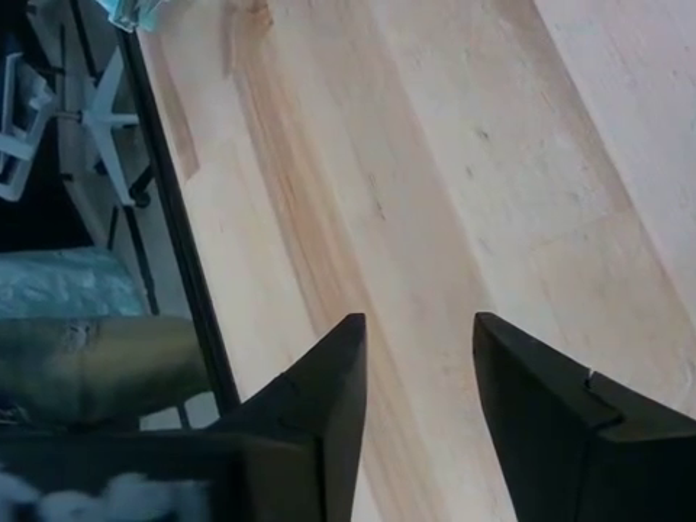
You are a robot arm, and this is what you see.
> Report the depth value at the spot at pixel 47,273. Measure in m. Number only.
2.011
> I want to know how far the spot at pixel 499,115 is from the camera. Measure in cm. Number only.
13.4
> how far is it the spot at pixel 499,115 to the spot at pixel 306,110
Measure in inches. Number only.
3.2
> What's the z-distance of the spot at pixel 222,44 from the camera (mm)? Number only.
221
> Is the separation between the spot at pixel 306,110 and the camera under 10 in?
Yep.
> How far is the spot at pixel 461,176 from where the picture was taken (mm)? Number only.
144
